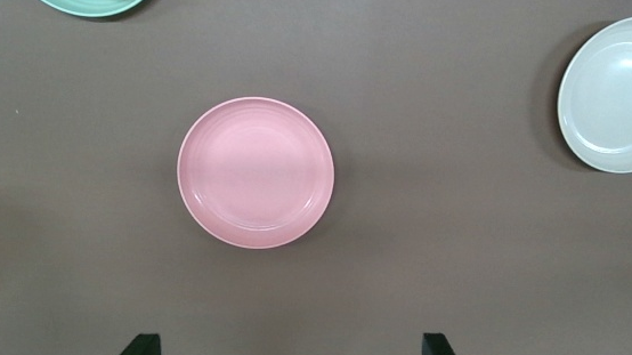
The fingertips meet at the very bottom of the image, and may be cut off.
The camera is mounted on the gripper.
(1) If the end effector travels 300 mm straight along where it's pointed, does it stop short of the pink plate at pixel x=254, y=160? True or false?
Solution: true
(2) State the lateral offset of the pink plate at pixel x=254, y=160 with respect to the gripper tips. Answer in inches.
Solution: left by 3.0
